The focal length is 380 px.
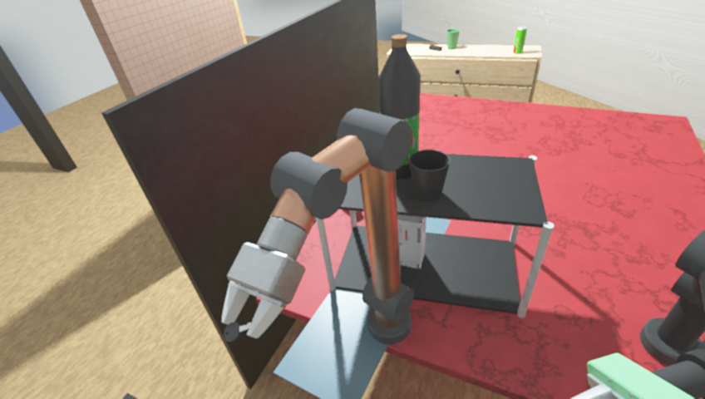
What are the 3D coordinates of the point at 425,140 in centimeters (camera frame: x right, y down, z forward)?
(31.1, -25.1, 160.5)

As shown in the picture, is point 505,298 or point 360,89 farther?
point 360,89

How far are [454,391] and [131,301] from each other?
1.594 m

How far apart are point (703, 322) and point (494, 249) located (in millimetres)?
451

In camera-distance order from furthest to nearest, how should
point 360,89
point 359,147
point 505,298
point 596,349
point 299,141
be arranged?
point 360,89 → point 299,141 → point 505,298 → point 596,349 → point 359,147

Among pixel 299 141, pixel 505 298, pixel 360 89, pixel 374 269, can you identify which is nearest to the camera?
pixel 374 269

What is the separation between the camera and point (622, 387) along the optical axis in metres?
0.481

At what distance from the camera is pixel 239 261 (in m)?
0.521

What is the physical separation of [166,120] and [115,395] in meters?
1.268

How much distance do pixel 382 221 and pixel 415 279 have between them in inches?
16.09

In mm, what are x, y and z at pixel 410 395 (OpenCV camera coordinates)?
(219, 742, 1423)

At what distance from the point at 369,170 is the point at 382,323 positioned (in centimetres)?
43.3

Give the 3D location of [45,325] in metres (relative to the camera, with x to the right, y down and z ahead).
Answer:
(-1.498, 0.614, 1.831)

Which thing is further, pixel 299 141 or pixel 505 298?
pixel 299 141

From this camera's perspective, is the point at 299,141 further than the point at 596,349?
Yes

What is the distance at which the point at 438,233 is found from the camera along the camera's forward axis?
1.152m

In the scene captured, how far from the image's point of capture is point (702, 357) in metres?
0.489

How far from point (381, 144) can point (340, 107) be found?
4.070ft

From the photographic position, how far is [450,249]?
1081 millimetres

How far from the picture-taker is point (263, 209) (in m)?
1.336

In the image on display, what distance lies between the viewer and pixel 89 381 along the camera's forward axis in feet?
5.186

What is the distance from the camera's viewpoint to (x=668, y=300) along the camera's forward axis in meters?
0.902

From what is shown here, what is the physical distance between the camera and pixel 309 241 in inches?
46.19
